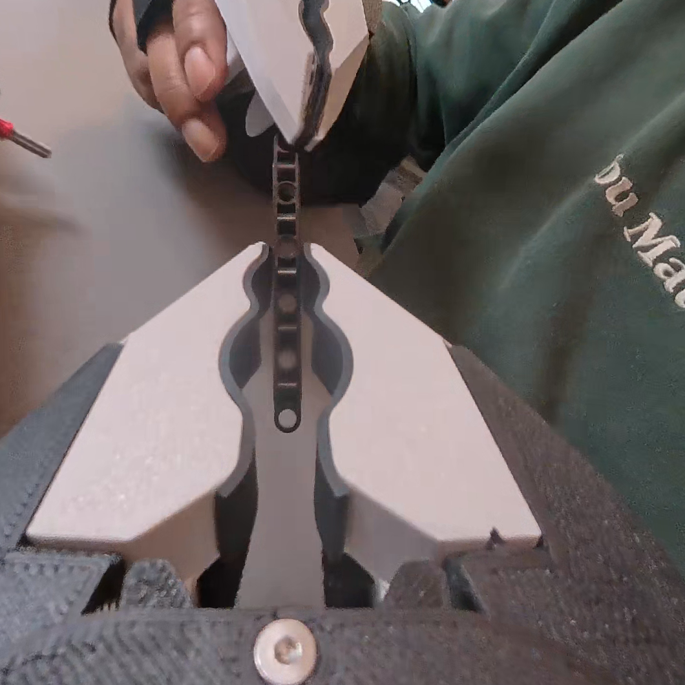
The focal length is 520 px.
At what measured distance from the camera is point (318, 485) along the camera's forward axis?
7.9 centimetres

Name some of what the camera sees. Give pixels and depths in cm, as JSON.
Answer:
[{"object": "thin black holed beam", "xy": [285, 200], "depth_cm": 14.1}]

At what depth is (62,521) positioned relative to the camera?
0.212ft

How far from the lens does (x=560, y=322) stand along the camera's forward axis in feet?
0.848

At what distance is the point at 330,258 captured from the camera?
0.399 feet

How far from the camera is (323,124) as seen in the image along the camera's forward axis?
147 millimetres

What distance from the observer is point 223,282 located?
110 mm

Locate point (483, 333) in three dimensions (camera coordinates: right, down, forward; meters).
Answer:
(0.069, -0.007, 0.274)

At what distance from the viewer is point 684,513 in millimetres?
227

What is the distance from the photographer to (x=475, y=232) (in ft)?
0.975
